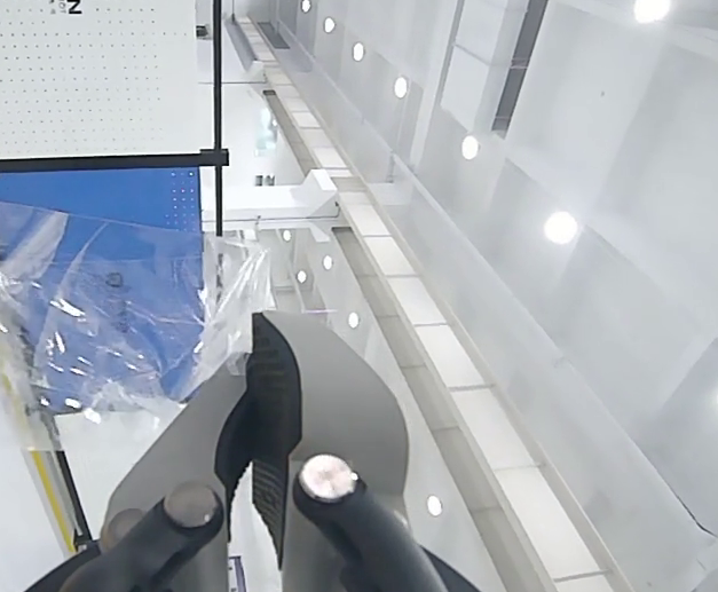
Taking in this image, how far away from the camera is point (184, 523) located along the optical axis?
0.238 feet

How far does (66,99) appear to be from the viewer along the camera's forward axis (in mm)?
2113

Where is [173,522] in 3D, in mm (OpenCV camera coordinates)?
(-26, 32, 73)

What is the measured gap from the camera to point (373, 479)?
0.085 metres

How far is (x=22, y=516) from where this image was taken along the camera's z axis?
9.033ft

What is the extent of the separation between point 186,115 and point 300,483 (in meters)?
2.450

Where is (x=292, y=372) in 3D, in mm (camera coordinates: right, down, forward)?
(-12, 15, 98)

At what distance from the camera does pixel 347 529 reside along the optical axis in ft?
0.243

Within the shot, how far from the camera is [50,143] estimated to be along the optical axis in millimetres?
2198

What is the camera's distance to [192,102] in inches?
89.54

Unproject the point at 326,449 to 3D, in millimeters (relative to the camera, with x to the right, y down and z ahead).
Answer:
(-6, 25, 87)

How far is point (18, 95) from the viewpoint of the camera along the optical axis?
2.051m

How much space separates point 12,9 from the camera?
1.882m
